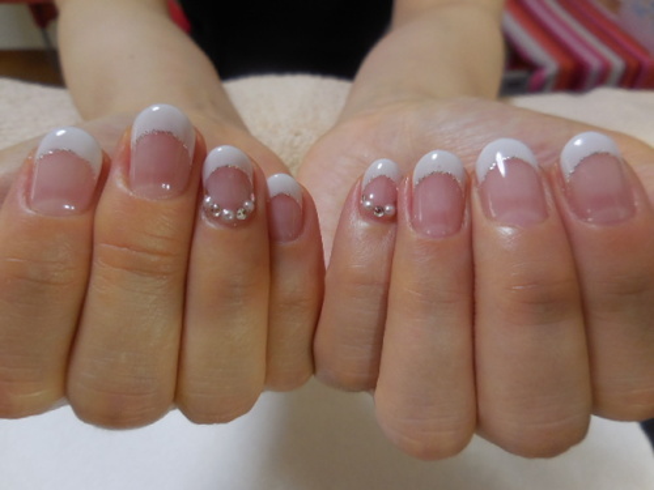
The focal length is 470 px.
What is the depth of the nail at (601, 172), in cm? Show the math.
Edges: (581, 132), (609, 224)
True size ~ 1.9 cm
Apparent size = sqrt((609 - 581)**2 + (224 - 132)**2) = 96 px
Depth = focal length * true size / apparent size = 470 * 1.9 / 96 = 9.3 cm
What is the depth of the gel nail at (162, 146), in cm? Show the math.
Edges: (162, 104), (162, 198)
True size ~ 1.8 cm
Apparent size = 198 - 104 = 94 px
Depth = focal length * true size / apparent size = 470 * 1.8 / 94 = 9.0 cm
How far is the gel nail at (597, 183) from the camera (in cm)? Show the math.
Edges: (582, 132), (610, 224)
True size ~ 1.9 cm
Apparent size = sqrt((610 - 582)**2 + (224 - 132)**2) = 96 px
Depth = focal length * true size / apparent size = 470 * 1.9 / 96 = 9.3 cm
